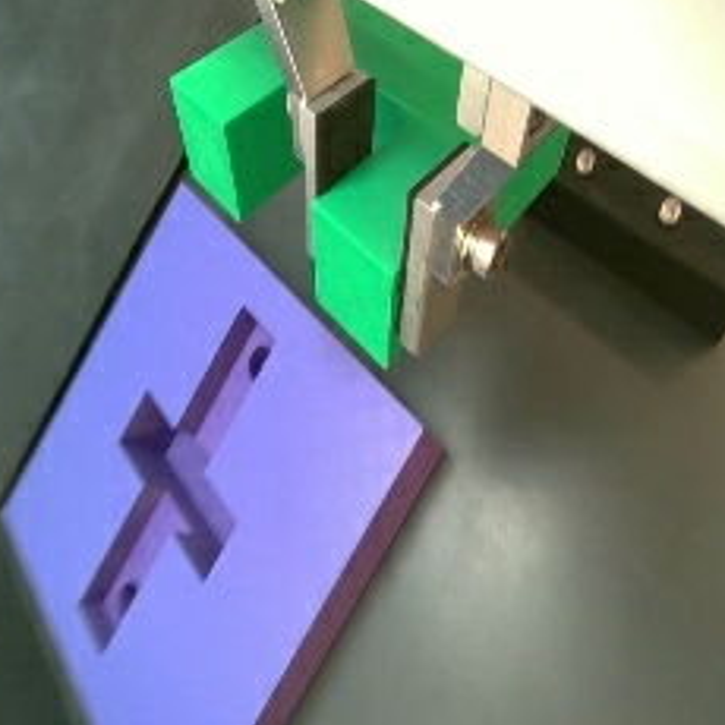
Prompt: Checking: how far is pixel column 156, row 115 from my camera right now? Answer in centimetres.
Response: Around 41.9 centimetres

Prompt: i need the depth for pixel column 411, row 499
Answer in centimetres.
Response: Around 28.9 centimetres

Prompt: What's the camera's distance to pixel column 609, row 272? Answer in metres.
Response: Around 0.287 metres

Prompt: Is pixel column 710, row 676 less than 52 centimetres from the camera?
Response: Yep

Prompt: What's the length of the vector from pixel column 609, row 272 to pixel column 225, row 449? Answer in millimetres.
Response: Around 238 millimetres

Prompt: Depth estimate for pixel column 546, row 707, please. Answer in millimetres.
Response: Around 253 millimetres

